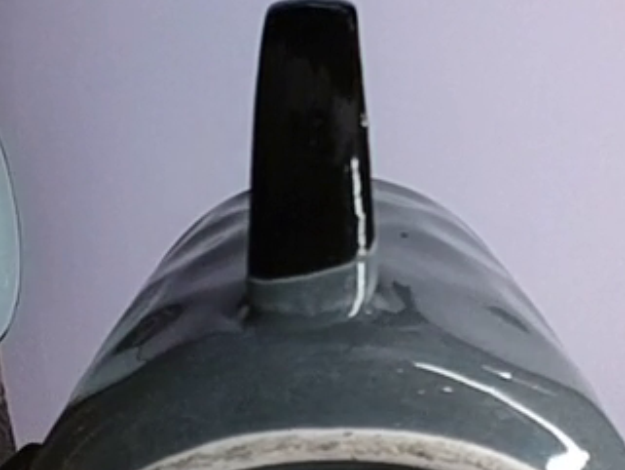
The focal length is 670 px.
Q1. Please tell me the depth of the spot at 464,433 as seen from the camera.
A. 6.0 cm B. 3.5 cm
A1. A

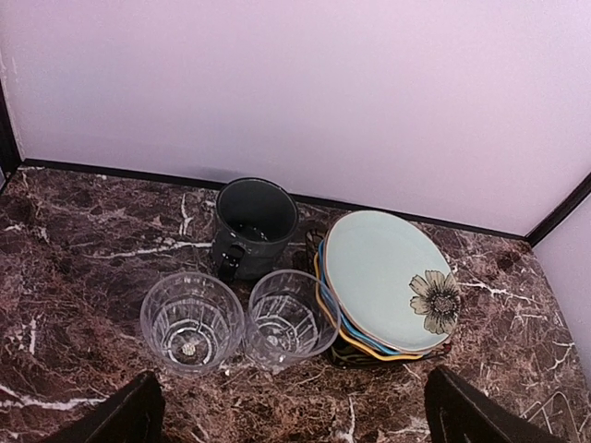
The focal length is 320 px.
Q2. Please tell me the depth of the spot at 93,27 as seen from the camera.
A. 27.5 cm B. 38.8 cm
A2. A

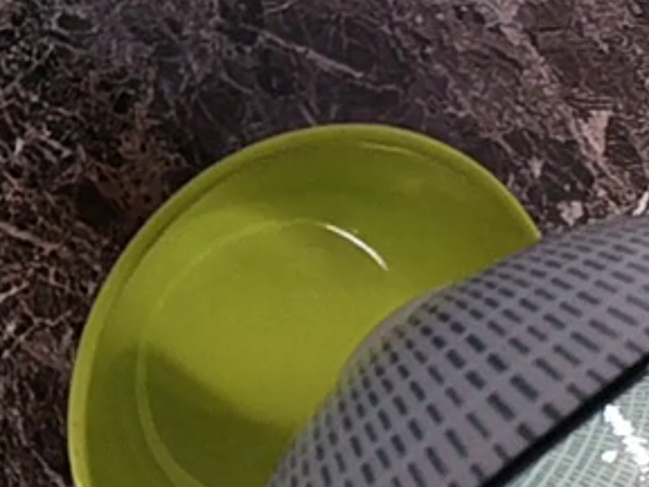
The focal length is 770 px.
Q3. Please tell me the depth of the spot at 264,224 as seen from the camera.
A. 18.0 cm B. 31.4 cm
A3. A

